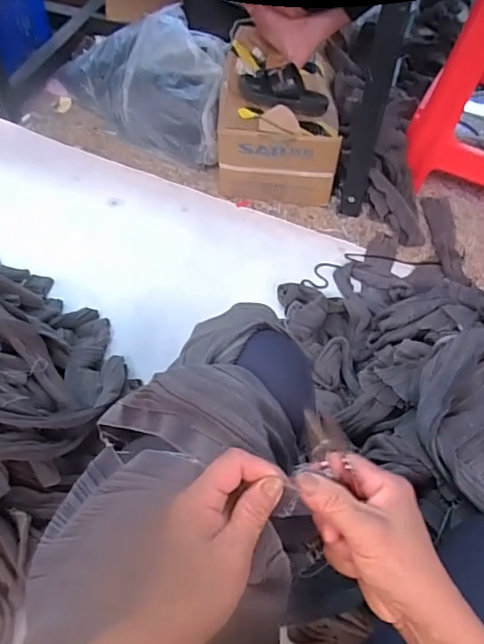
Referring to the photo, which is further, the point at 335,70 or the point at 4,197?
the point at 335,70

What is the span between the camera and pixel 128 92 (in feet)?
4.619

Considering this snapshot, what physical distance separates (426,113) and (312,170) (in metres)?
0.319

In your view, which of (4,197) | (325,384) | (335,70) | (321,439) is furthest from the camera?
(335,70)

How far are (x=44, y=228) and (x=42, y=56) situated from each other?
0.638 meters

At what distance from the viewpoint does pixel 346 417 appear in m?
0.871

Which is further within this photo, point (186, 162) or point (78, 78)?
point (78, 78)

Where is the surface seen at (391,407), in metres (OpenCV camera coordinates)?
(0.243, 0.138, 0.840)

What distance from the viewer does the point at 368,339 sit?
1.038 metres

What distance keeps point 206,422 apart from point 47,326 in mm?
657

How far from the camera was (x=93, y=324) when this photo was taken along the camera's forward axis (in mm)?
1074

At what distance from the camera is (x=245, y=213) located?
1.308m

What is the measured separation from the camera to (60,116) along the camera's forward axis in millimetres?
1493

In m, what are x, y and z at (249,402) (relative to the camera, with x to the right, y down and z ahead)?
(0.007, 0.069, 0.440)

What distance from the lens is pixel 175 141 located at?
1359 millimetres

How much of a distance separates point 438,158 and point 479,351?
0.699 m

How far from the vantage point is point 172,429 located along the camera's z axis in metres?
0.466

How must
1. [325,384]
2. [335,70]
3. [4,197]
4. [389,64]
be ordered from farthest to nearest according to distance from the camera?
[335,70] > [4,197] > [389,64] > [325,384]

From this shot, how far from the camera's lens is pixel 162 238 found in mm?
1262

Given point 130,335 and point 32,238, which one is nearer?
point 130,335

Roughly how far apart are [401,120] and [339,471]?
1204 millimetres

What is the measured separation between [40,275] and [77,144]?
47.4 cm

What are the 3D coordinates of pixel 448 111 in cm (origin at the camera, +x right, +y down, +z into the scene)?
(48.9, -49.9, 122.5)
